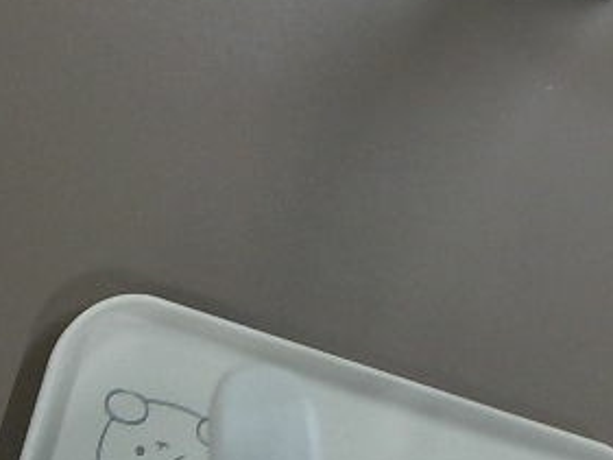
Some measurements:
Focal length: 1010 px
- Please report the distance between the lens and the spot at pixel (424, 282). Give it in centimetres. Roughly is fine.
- around 48 centimeters
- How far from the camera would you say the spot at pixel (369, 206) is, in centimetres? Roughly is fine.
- around 47 centimeters
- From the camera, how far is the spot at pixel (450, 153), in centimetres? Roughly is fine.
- around 50 centimeters
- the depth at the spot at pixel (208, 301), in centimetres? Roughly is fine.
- around 42 centimeters
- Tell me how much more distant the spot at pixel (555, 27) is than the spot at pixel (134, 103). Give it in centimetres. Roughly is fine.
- around 13 centimeters
